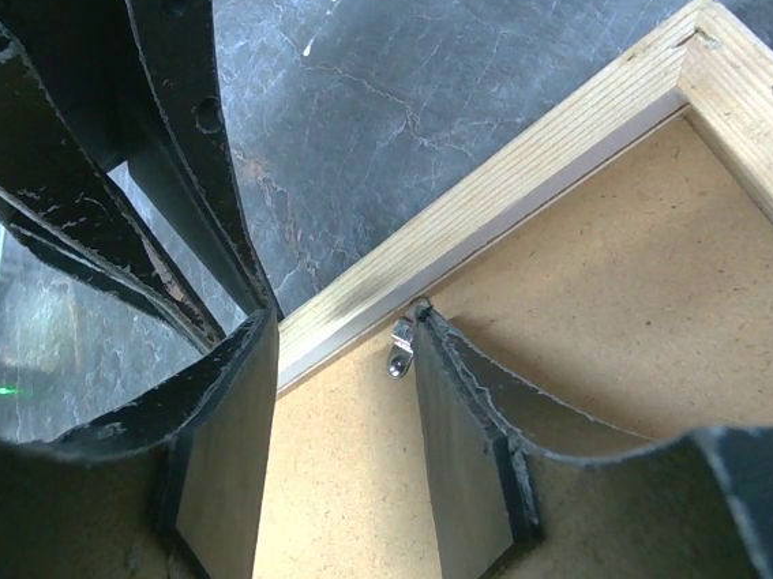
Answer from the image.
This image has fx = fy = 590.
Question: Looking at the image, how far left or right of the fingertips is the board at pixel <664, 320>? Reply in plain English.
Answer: Close to 6.3 centimetres right.

